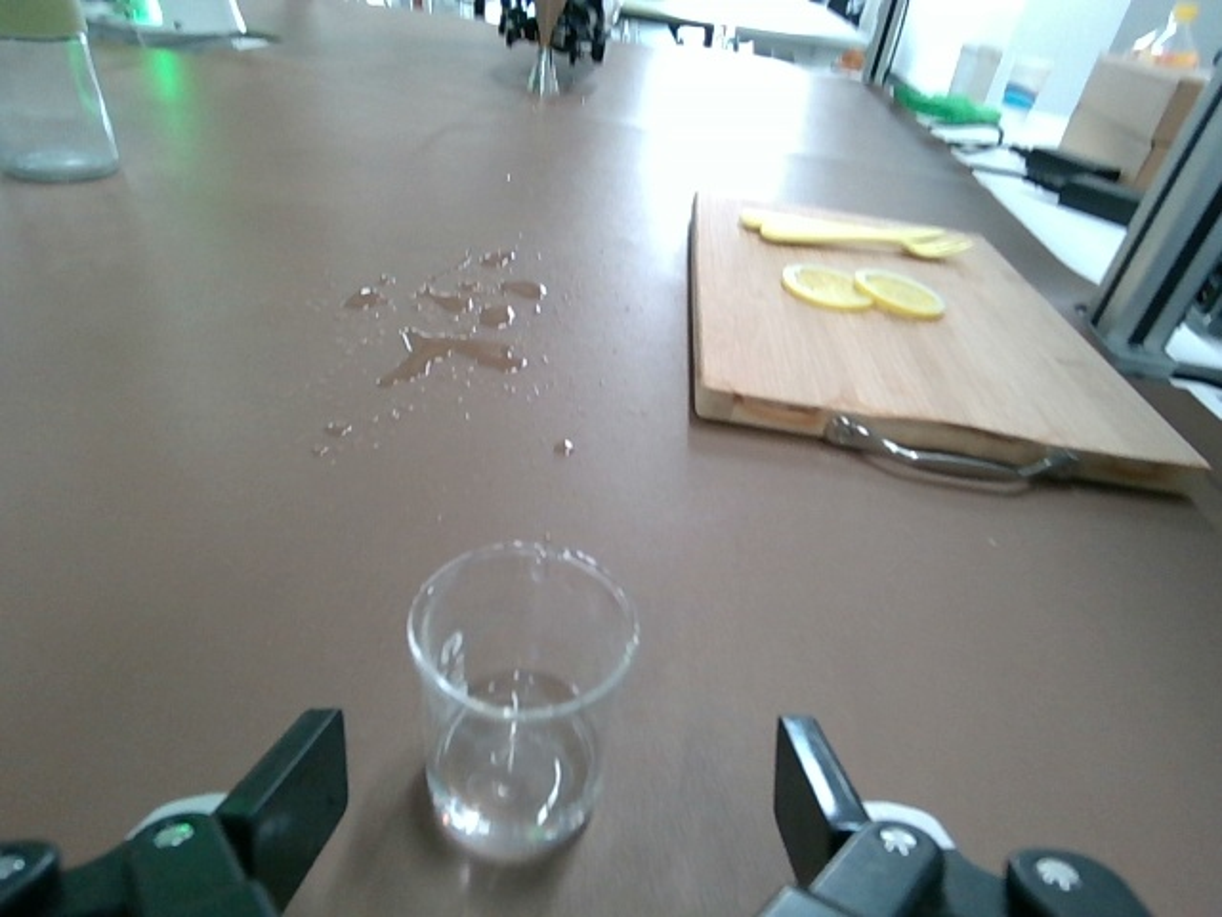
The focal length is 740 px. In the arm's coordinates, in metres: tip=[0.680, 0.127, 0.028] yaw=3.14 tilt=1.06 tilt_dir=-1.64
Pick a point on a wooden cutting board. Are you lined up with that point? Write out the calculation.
Wooden cutting board: at (955, 381)
Going straight down, the gripper lands at: (557, 812)
Error right in the image ≈ 0.191 m
Error up in the image ≈ 0.225 m
Image right, in the arm's axes = (cos(yaw), sin(yaw)) = (cos(3.14), sin(3.14)) = (-1.000, 0.002)
Image up, in the arm's axes = (-sin(yaw), cos(yaw)) = (-0.002, -1.000)
Move = error right · image right + error up · image up = 0.191 · (-1.000, 0.002) + 0.225 · (-0.002, -1.000) = (-0.191, -0.225) m
Goal = tip + move = (0.680, 0.127) + (-0.191, -0.225) = (0.489, -0.098) m
Distance to move = √((-0.191)² + (-0.225)²) = 0.295 m
Lined up (within 0.02 m)? 0.295 ≥ 0.02, so no
